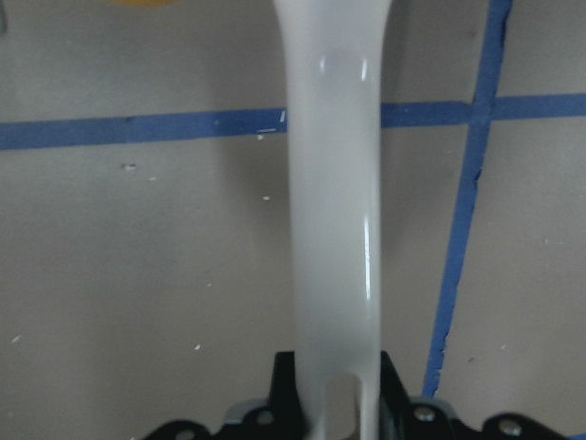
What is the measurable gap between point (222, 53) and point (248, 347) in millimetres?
138

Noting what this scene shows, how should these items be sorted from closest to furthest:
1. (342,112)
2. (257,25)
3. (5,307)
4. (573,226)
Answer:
(342,112) < (257,25) < (5,307) < (573,226)

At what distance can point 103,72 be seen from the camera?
0.153 meters

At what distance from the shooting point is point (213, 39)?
154 millimetres

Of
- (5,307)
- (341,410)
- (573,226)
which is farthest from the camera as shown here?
(573,226)

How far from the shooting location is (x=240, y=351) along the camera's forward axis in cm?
22.0

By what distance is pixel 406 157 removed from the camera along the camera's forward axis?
187 millimetres

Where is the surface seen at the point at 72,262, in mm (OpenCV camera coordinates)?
(-91, 18, 184)

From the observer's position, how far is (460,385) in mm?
260

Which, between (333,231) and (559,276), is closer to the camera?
(333,231)

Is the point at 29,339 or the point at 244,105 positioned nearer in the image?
the point at 244,105

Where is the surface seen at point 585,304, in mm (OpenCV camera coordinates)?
(165, 48, 247)

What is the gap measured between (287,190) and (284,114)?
0.032m

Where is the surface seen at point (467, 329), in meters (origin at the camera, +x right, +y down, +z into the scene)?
(0.095, 0.060, 0.240)

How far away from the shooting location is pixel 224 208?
0.184 m

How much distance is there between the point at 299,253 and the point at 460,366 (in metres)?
0.187

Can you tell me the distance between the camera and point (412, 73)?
0.171 m

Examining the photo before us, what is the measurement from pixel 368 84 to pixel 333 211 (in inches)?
1.20

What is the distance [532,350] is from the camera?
0.257 m

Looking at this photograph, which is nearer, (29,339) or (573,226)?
(29,339)

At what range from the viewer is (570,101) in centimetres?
18.8

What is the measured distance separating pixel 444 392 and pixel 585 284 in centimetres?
9.9

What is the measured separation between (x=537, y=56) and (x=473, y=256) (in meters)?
0.094
